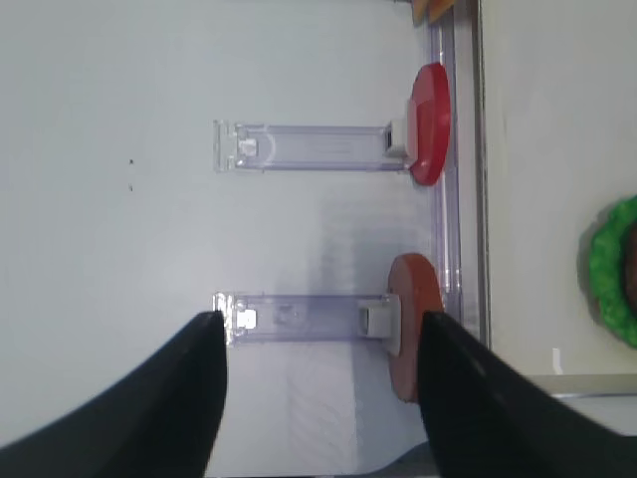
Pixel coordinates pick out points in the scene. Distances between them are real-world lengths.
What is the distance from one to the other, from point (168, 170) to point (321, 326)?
0.536 ft

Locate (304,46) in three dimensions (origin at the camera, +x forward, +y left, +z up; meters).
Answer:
(0.384, 0.012, 0.134)

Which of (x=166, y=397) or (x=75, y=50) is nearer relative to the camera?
(x=166, y=397)

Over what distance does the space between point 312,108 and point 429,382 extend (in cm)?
29.8

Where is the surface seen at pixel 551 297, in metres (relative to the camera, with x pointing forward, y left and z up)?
(0.380, -0.180, -0.062)

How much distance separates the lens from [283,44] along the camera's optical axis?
1.256 ft

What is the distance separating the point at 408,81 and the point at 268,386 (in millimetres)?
257

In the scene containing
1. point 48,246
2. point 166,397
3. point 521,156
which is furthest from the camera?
point 521,156

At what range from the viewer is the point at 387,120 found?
0.383 meters

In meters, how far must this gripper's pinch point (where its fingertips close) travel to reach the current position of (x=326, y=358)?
0.253

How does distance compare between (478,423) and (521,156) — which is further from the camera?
(521,156)

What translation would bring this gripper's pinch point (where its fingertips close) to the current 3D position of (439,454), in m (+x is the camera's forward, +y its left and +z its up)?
(-0.018, -0.024, -0.022)

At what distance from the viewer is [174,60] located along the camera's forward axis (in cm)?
37.6

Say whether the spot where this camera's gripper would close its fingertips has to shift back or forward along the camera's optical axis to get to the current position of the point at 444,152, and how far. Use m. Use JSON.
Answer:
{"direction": "forward", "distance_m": 0.189}

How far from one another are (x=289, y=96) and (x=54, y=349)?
252 mm

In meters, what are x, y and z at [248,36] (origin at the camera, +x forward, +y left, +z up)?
(0.381, 0.056, 0.141)

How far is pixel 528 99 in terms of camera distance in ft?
1.286

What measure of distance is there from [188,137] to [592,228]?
0.322 meters

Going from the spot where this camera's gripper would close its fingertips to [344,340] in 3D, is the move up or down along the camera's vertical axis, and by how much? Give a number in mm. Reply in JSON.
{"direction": "down", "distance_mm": 64}

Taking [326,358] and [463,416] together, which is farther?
[326,358]

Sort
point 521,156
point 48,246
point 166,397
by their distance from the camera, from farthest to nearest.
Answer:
point 521,156, point 48,246, point 166,397

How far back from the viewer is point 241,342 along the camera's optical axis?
35.9cm

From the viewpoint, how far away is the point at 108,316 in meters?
0.355

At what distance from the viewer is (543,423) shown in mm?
71

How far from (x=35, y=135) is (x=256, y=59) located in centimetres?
17.3

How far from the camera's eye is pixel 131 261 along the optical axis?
0.359 meters

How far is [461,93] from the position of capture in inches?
15.28
